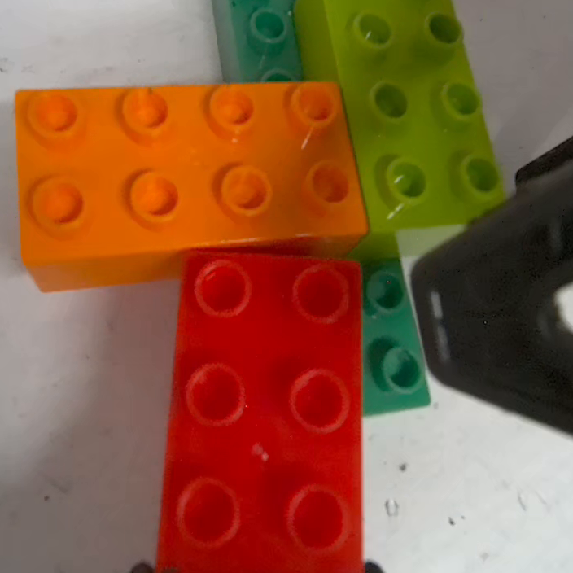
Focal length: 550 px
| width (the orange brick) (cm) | 3 |
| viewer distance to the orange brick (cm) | 10 |
